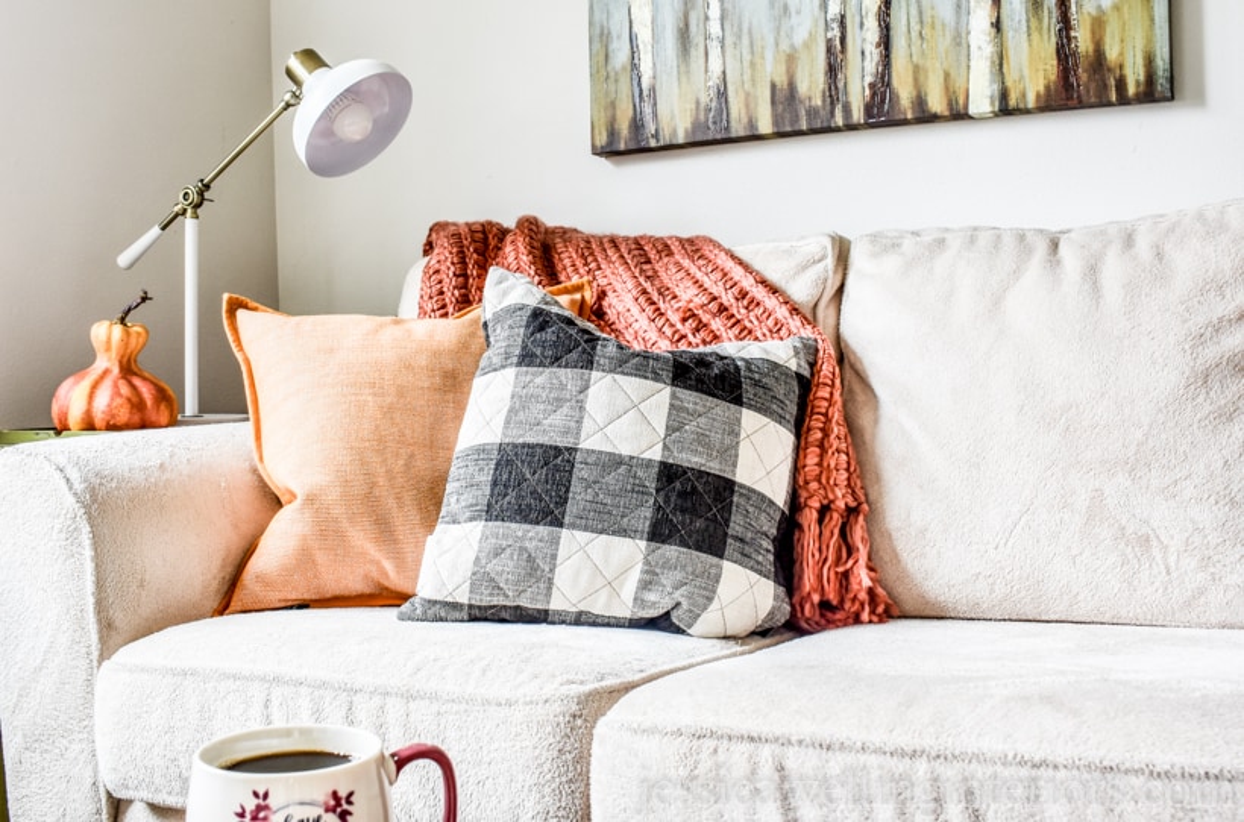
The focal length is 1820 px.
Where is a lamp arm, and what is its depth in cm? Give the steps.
Position in the image: (204, 184)
Edge pixels: (120, 266), (301, 90)
Size in the image = √((301 - 120)² + (266 - 90)²) = 252 px
True size ≈ 39.0 cm
Distance = focal length × true size / size in the image = 1820 × 39.0 / 252 = 281.7 cm
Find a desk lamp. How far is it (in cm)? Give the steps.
Position in the image: (320, 146)
Edge pixels: (184, 416), (381, 64)
Size in the image = √((381 - 184)² + (416 - 64)²) = 403 px
True size ≈ 59.6 cm
Distance = focal length × true size / size in the image = 1820 × 59.6 / 403 = 269.2 cm
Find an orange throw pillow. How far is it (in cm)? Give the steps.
Position in the image: (352, 445)
Edge pixels: (295, 605), (395, 317)
Size in the image = √((395 - 295)² + (605 - 317)²) = 305 px
True size ≈ 39.8 cm
Distance = focal length × true size / size in the image = 1820 × 39.8 / 305 = 237.5 cm
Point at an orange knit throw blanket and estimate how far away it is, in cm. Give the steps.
Position in the image: (692, 317)
Edge pixels: (524, 217), (892, 608)
Size in the image = √((892 - 524)² + (608 - 217)²) = 537 px
True size ≈ 73.6 cm
Distance = focal length × true size / size in the image = 1820 × 73.6 / 537 = 249.4 cm
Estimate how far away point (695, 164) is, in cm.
302.1
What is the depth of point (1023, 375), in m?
2.32
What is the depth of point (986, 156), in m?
2.84
